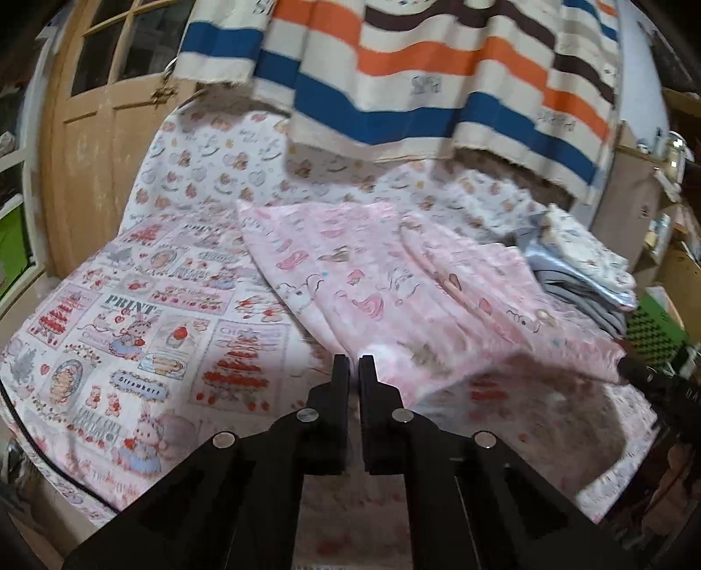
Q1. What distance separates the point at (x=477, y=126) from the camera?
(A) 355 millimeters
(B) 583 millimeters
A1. A

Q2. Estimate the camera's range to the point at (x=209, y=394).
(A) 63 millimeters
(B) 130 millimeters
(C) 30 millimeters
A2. B

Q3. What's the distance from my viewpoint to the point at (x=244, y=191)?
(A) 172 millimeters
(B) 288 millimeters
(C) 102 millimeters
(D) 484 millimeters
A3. D

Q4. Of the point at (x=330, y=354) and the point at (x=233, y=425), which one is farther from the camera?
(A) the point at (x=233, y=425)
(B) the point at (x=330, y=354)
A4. B

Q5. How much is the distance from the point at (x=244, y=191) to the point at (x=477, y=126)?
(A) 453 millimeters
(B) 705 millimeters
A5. A

